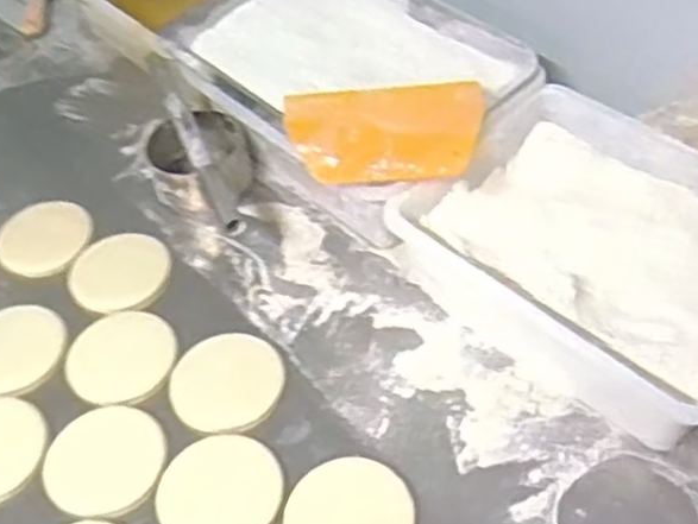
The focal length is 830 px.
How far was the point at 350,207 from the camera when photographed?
87.0cm

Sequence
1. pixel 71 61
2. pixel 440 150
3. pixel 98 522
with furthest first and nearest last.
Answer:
pixel 71 61 → pixel 440 150 → pixel 98 522

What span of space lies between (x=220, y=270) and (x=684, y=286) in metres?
0.454

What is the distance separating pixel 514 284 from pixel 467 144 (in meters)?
0.143

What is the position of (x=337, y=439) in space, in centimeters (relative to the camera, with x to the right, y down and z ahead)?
(-1.0, 15.4, 71.5)

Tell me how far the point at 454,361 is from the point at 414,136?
0.214m

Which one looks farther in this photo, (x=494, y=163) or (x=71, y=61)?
(x=71, y=61)

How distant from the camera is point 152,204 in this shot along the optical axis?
3.092ft

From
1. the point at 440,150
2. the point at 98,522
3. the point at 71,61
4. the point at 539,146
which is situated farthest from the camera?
the point at 71,61

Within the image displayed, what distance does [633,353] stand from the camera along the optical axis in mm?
681

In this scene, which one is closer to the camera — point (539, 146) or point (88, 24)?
point (539, 146)

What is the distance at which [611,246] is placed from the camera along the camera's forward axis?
78.6 centimetres

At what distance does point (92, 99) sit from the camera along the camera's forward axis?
112.6 centimetres

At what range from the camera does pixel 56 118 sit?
1.082 metres

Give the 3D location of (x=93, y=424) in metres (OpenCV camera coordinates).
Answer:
(-0.229, 0.146, 0.738)

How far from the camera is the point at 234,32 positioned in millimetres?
980

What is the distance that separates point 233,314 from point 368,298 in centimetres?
13.5

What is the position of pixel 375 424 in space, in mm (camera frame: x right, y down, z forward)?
(23, 143, 724)

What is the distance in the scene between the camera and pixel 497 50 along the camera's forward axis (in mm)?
904

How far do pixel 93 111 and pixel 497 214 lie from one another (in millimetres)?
582

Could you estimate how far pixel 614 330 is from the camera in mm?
725

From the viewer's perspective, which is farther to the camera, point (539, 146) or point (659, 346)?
point (539, 146)

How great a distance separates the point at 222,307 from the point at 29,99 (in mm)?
502
